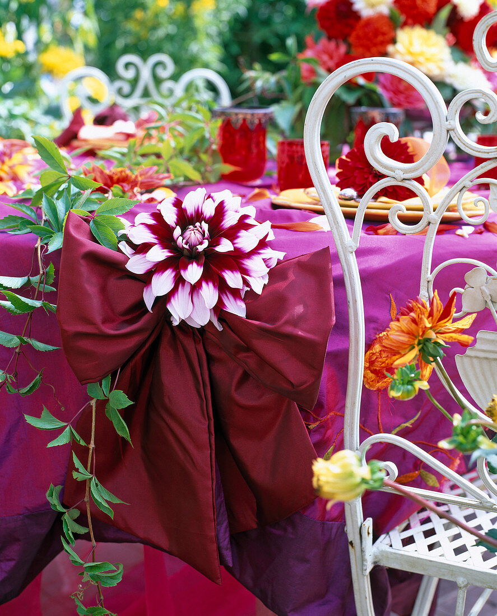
Depth estimate for the dark red satin bow located at (198, 396), please.

83.6 cm.

Depth of the red glass votive holder located at (243, 141) from the viewer?

118.7 cm.

What depth would a depth sensor at the camera report for the leaf stem located at (88, 492)?

83.0 cm.

Depth reading at pixel (174, 396)?

83.6 cm.

Pixel (272, 332): more than 40 cm from the lens or not? Return a boolean.

True

Estimate the camera's range to pixel (264, 513).

87.8 cm.

Quick check: how far is the dark red satin bow located at (198, 396) from the leaf stem located at (88, 492)?

13.4 cm.

Say how far pixel (174, 396) is from the red glass votive holder located at (243, 141).

46.7 cm.

